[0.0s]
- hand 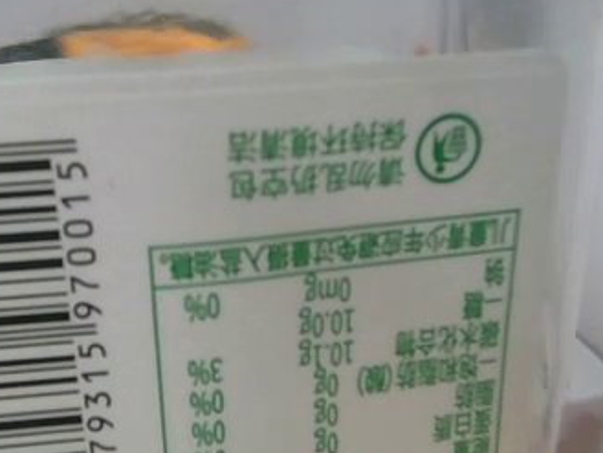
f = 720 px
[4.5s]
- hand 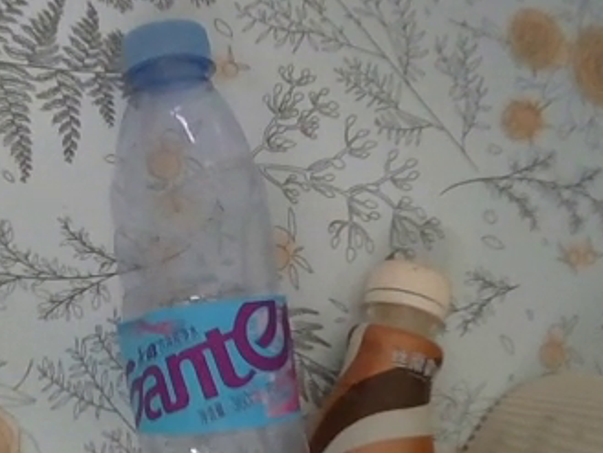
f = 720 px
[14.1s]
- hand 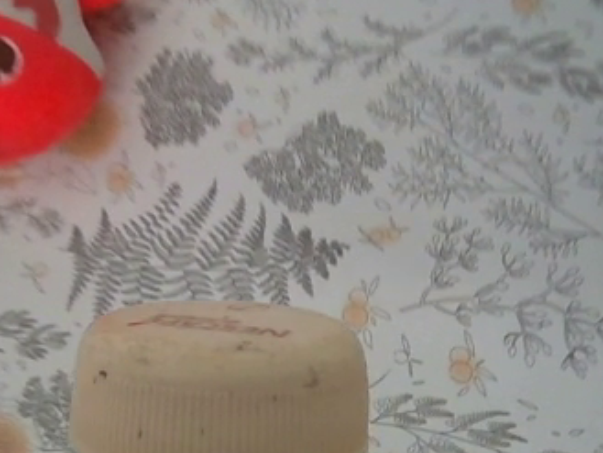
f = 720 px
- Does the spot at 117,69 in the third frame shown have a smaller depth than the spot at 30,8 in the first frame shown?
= nope
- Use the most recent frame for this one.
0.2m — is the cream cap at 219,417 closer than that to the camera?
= yep
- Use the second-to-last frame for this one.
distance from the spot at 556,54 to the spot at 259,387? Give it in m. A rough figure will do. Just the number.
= 0.23
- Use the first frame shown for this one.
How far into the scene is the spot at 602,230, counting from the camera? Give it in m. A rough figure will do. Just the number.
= 0.87
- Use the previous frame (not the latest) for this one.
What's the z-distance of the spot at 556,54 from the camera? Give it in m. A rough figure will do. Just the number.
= 0.35
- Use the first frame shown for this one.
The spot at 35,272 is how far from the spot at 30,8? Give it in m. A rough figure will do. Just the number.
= 0.02
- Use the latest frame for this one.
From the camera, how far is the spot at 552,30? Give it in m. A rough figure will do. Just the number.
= 0.41
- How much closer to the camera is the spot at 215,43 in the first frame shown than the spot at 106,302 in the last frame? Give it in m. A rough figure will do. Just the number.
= 0.34
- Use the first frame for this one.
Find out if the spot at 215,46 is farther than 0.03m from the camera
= yep
